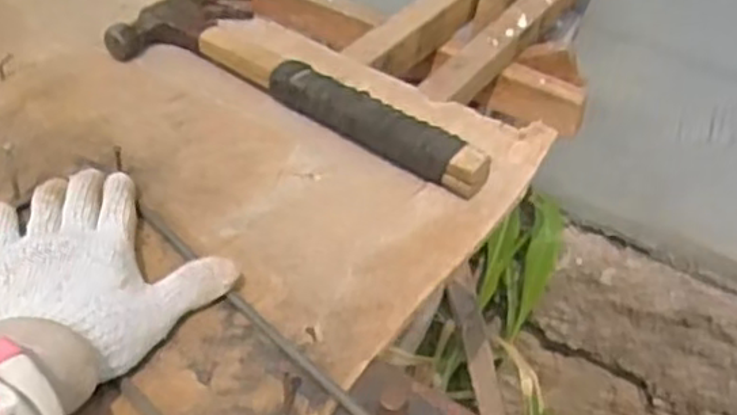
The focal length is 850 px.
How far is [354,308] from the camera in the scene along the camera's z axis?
1.802 ft

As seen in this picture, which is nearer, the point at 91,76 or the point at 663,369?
the point at 91,76

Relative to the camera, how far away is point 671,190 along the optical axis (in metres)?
1.38

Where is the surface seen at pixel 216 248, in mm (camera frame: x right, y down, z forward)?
(-105, 29, 577)

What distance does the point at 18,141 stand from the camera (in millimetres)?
625

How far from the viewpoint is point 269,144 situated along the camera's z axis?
25.85 inches

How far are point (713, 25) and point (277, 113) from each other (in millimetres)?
771

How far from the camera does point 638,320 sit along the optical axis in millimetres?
1432

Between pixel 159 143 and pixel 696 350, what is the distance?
106.5 centimetres

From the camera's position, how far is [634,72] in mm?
1278

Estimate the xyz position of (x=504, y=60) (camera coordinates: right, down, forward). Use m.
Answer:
(0.157, -0.171, 0.991)

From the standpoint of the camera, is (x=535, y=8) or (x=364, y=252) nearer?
(x=364, y=252)

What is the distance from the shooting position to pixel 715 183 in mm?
1329

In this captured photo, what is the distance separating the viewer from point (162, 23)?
0.73 m

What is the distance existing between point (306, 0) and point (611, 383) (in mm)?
896

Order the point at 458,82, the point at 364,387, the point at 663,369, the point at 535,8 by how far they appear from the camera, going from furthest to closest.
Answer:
the point at 663,369, the point at 535,8, the point at 458,82, the point at 364,387

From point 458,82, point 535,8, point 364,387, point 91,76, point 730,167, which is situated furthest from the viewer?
point 730,167

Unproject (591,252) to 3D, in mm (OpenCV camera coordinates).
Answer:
(375, 76, 1469)

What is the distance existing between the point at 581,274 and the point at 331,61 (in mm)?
841

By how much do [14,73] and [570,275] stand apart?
1.03m

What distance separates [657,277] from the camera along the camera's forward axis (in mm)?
1443

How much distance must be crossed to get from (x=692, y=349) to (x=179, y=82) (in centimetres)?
103.6

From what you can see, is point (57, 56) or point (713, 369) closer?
point (57, 56)
